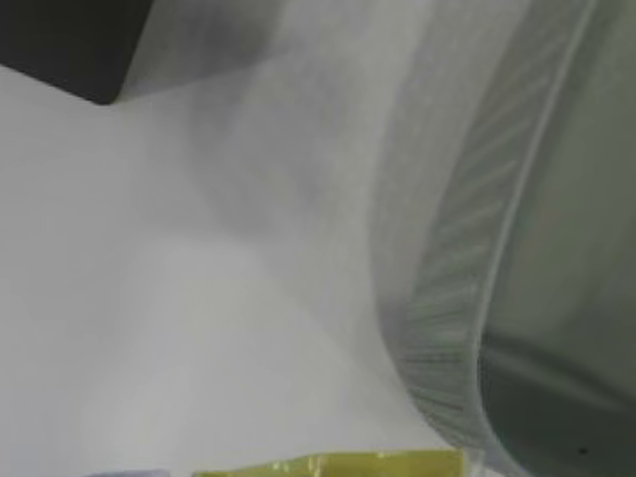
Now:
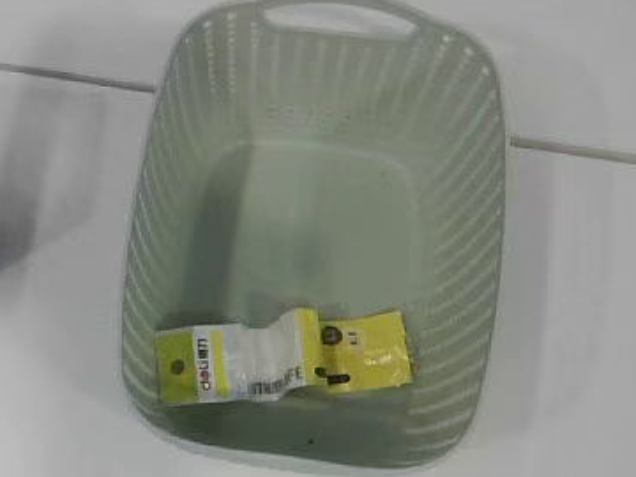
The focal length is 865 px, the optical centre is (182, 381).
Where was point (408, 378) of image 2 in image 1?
out of view
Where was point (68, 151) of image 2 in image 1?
out of view
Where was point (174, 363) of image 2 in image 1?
hidden
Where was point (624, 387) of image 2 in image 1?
out of view
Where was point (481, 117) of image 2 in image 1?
out of view
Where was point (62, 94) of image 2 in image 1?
out of view
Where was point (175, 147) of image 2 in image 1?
out of view
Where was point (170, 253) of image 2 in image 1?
[489, 130]
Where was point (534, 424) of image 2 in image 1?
out of view
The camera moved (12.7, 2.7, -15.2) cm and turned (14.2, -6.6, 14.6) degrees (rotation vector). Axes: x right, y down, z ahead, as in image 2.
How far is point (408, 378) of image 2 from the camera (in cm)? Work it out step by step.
Same point in image 1: out of view, so can't triangulate
Depth ≈ 43.0 cm
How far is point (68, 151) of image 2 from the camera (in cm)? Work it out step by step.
Same point in image 1: out of view, so can't triangulate
Depth ≈ 48.1 cm
